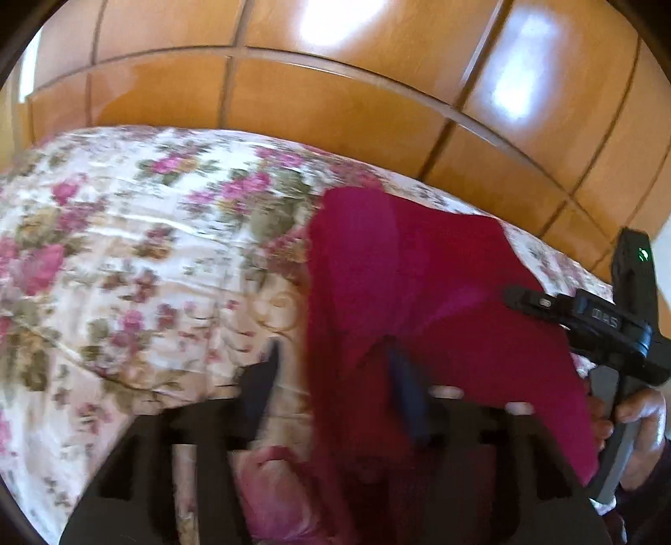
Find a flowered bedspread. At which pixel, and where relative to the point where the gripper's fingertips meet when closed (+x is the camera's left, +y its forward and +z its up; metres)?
[138,268], offset (0.145, 0.021, 0.043)

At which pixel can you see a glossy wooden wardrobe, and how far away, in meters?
(327, 105), 0.365 meters

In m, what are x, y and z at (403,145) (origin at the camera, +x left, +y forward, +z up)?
(-0.123, 0.411, 0.244)

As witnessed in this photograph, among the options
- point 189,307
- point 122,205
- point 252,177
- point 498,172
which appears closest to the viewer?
point 189,307

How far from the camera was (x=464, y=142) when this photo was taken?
390 mm

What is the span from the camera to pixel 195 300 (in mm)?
156

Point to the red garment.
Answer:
(420, 294)

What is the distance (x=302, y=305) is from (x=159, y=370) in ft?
0.35

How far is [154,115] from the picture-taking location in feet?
1.12

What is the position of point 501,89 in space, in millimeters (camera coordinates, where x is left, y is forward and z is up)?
(-298, 294, 341)

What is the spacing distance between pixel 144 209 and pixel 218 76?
0.32 m

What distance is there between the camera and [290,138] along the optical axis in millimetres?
412

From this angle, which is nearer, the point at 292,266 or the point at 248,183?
the point at 292,266

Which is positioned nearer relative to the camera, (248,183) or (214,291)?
(214,291)

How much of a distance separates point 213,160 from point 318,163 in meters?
0.13

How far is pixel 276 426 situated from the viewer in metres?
0.12

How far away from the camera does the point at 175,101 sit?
0.33m

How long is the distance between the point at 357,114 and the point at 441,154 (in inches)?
6.79

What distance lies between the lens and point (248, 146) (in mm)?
295

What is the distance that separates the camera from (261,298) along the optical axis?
17.4cm
